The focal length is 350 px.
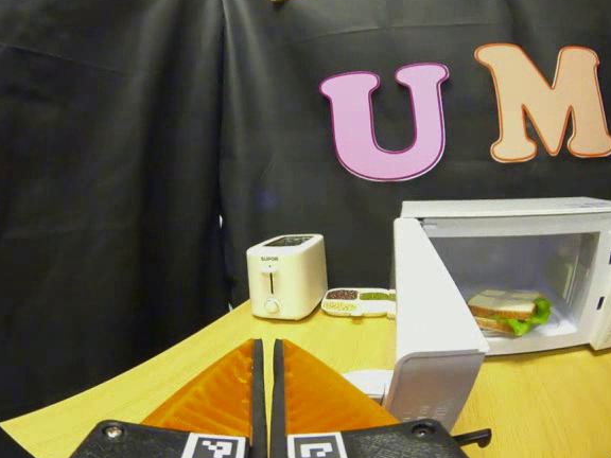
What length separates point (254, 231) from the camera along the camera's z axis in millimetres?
862

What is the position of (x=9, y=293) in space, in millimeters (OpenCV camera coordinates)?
(-470, 138, 385)

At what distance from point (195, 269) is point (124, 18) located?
711mm

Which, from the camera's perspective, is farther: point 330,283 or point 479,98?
point 330,283

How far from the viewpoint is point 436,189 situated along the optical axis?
27.05 inches

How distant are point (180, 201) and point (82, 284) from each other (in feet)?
1.059

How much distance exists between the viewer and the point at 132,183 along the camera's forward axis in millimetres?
618

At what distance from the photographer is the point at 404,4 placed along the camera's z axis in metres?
0.629

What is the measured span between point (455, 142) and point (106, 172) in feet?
2.347

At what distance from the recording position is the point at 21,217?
1.344 feet

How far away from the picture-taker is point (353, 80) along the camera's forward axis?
71.2cm

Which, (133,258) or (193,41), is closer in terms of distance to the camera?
(133,258)

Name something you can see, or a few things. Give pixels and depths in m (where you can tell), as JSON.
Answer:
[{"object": "small divided dish", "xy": [359, 300], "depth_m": 0.683}, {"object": "white microwave", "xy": [606, 262]}, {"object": "sandwich", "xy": [508, 309]}, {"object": "white toaster", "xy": [284, 277], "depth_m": 0.603}, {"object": "wooden table", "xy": [564, 430]}]

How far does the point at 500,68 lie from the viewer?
57.1 centimetres

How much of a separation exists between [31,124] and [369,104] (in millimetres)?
694

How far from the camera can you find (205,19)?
2.523ft

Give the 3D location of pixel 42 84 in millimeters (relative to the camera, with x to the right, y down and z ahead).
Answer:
(-454, -277, 407)

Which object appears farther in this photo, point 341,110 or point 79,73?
point 341,110
